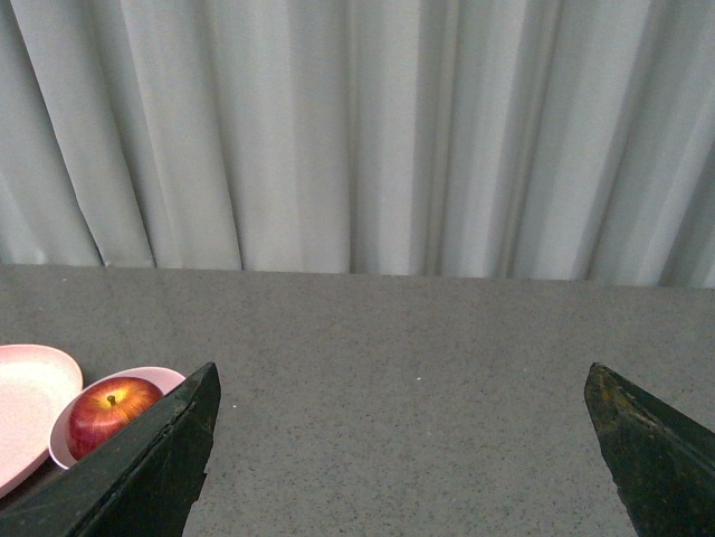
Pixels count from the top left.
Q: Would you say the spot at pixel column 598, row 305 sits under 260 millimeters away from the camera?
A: No
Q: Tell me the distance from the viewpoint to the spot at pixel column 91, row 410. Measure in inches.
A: Approx. 14.6 inches
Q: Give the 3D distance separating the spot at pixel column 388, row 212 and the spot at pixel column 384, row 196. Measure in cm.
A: Approx. 2.6 centimeters
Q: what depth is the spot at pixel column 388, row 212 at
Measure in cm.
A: Approx. 67.4 centimeters
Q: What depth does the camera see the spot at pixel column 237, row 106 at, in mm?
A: Approx. 600 millimeters
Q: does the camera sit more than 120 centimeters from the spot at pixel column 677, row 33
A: No
